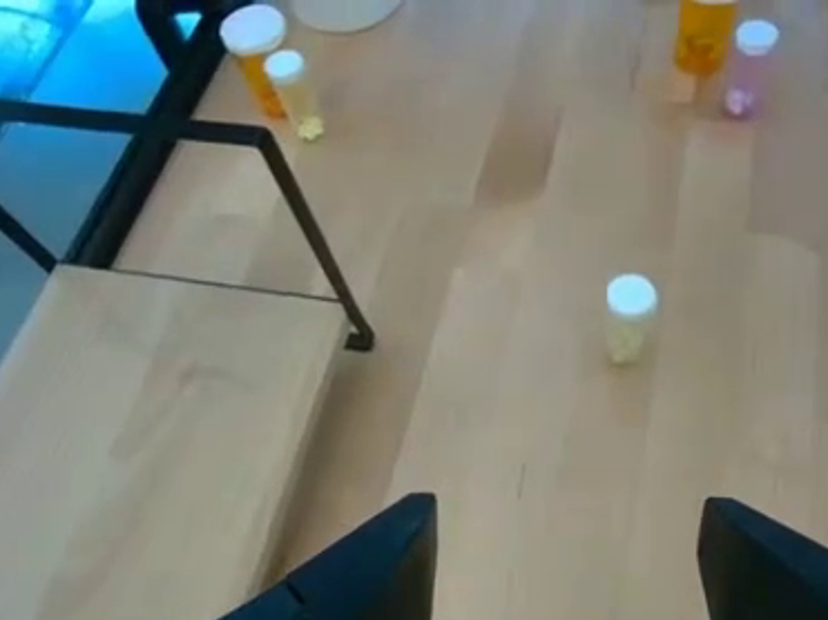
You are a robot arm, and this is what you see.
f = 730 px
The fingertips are 11.3 inches off the table.
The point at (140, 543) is 1.7 inches above the table.
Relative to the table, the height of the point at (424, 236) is 0.0 inches.
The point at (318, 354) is 1.8 inches above the table.
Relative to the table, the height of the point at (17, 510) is 1.8 inches.
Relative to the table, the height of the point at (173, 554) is 1.8 inches.
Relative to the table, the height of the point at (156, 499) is 1.8 inches.
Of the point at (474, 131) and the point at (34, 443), the point at (34, 443) is higher.
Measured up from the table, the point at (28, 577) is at 1.8 inches.
